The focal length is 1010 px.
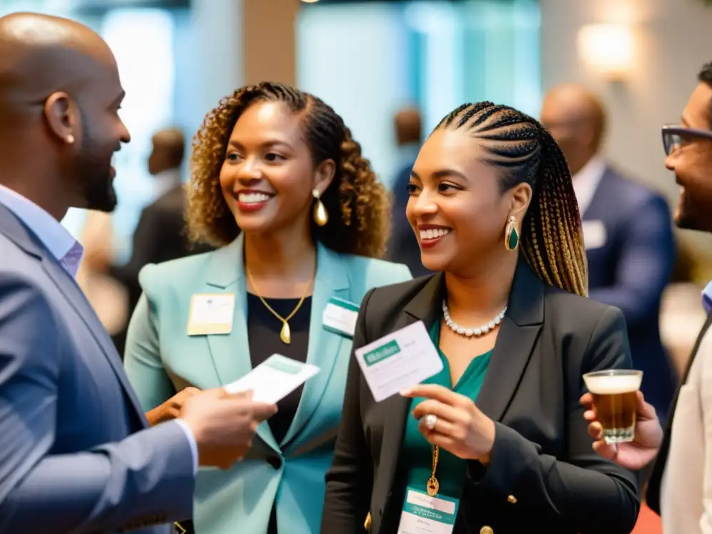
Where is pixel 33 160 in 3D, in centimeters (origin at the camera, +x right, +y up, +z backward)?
(-58, 19, -183)

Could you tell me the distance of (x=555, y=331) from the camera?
224cm

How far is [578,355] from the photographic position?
7.18 feet

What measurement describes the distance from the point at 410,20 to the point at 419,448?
8.28 meters

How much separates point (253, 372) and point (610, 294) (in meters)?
2.57

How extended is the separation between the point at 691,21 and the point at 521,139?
7208mm

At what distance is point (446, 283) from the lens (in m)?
2.47

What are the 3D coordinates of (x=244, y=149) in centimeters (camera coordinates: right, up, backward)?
(-33, 35, -302)

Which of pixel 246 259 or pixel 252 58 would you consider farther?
pixel 252 58

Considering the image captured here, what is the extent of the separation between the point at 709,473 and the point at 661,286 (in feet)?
9.28

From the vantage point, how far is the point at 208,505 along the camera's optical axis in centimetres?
274

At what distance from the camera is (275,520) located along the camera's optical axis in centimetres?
272

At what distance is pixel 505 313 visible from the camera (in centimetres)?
233

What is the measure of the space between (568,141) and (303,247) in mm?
2133

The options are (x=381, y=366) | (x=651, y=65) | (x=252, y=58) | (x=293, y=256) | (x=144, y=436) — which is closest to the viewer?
(x=144, y=436)

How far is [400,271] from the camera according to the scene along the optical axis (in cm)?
317

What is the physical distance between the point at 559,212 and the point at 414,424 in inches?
25.5

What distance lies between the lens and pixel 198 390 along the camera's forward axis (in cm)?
268

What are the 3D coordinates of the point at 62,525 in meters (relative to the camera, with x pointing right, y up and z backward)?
(-0.46, -0.41, -1.59)

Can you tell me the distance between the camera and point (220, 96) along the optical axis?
9020 millimetres

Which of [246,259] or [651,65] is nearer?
[246,259]

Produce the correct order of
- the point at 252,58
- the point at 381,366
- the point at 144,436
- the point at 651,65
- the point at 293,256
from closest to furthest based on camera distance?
the point at 144,436 → the point at 381,366 → the point at 293,256 → the point at 252,58 → the point at 651,65

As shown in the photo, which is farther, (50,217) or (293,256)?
(293,256)
